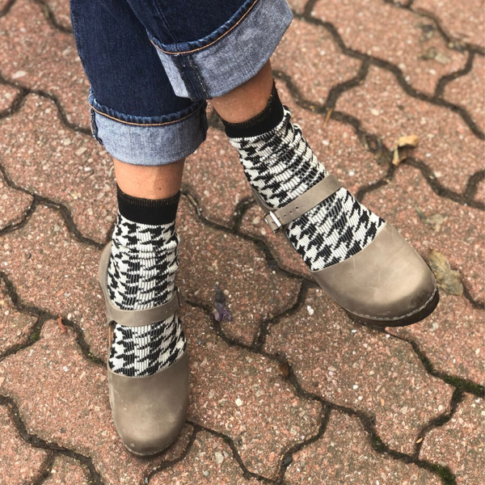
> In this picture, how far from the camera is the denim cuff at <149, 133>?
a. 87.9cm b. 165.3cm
a.
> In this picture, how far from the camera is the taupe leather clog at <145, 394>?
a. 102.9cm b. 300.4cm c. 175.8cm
a.
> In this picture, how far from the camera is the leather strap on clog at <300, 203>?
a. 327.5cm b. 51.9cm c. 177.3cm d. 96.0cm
d.
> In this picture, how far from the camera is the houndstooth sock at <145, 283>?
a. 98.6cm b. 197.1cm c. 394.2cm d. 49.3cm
a.
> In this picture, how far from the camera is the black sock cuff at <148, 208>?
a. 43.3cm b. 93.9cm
b.
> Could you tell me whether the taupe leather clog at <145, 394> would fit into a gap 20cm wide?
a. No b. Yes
b.
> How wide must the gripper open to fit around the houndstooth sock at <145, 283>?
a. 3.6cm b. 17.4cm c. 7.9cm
c.
